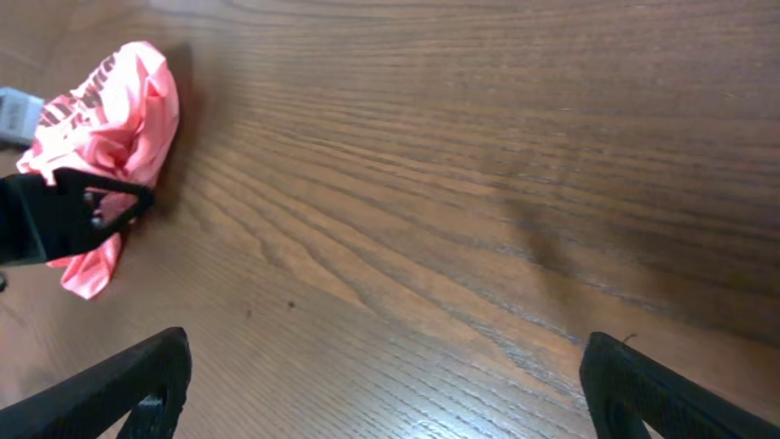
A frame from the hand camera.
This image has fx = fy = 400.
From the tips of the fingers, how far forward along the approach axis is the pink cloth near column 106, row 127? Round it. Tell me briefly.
About 12 in, forward only.
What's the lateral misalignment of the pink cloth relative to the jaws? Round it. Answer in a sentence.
It's 10 in left.
